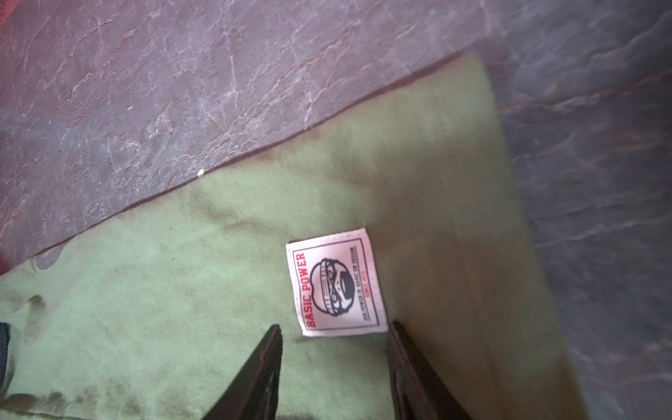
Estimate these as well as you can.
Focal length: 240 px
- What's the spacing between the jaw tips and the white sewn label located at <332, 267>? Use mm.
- 28 millimetres
